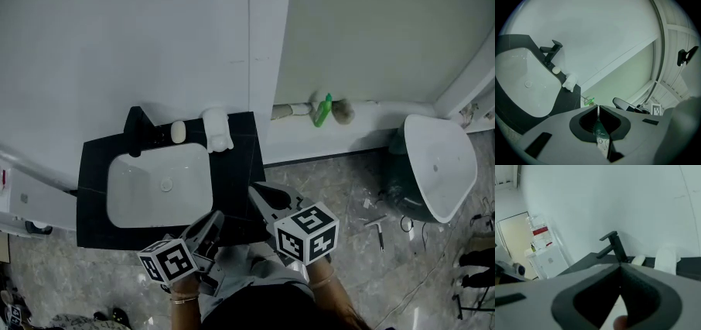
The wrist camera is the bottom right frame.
- Tell which is farther away: the spot at pixel (x=600, y=189) or the spot at pixel (x=623, y=165). Return JSON.
- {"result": "spot at pixel (x=600, y=189)"}
- How far off is the spot at pixel (x=572, y=183) from whoever took this picture? I need it in meters. Return JSON.
- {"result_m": 0.679}
- If I'm looking through this camera, how far away is the spot at pixel (x=678, y=272)? I need it in meters. Return JSON.
- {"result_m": 0.348}
